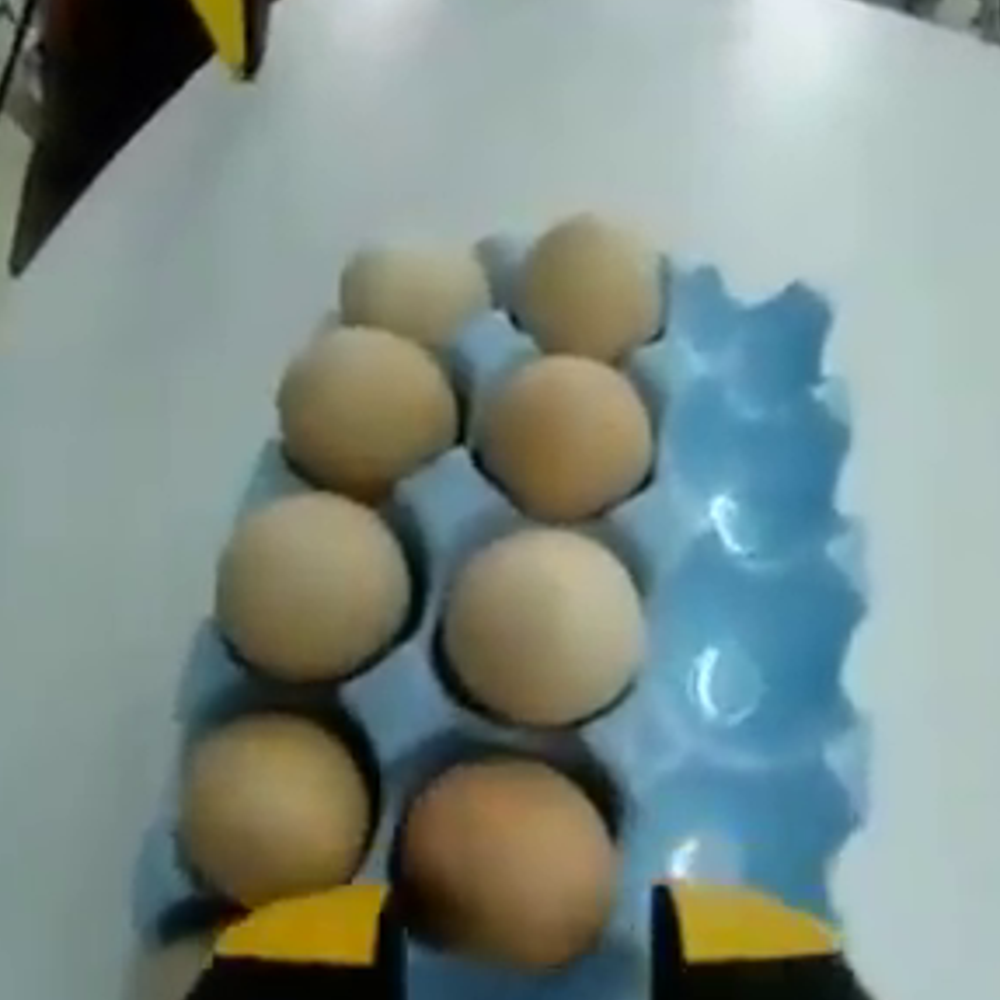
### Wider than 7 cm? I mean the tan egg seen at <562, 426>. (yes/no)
no

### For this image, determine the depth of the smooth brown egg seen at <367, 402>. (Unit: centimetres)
Close to 15.5 cm.

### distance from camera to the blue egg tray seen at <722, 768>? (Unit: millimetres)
About 141 mm from the camera.

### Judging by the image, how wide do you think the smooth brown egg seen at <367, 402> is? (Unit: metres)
0.039 m

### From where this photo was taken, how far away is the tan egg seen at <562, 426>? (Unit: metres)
That's 0.154 m.

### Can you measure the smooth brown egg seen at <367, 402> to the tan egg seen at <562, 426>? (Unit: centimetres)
Roughly 4.3 cm.

